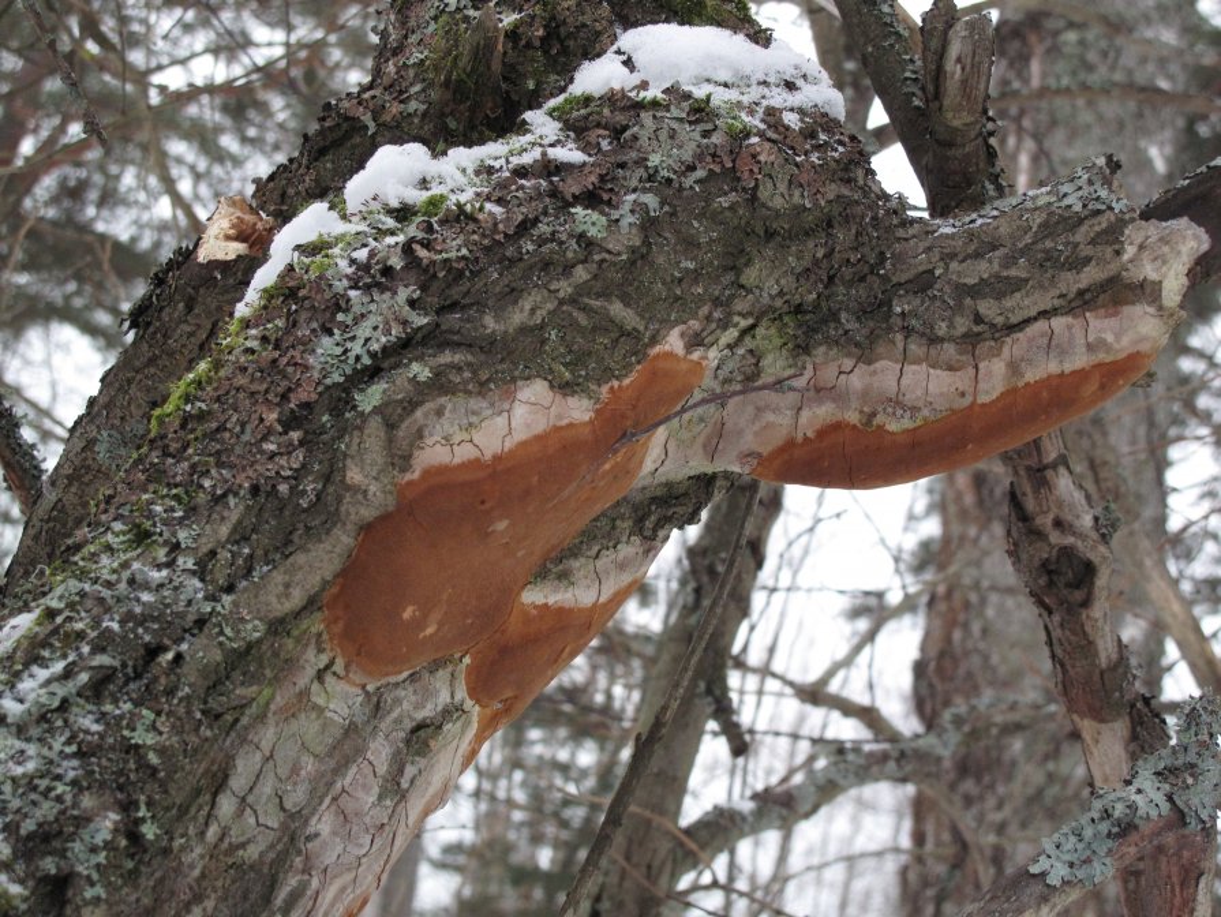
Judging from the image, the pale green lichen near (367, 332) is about 3.9 cm long.
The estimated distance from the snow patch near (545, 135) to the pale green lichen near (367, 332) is 9.4 cm.
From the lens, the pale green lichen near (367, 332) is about 44.3 cm away.
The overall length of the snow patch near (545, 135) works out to 20.6 cm.
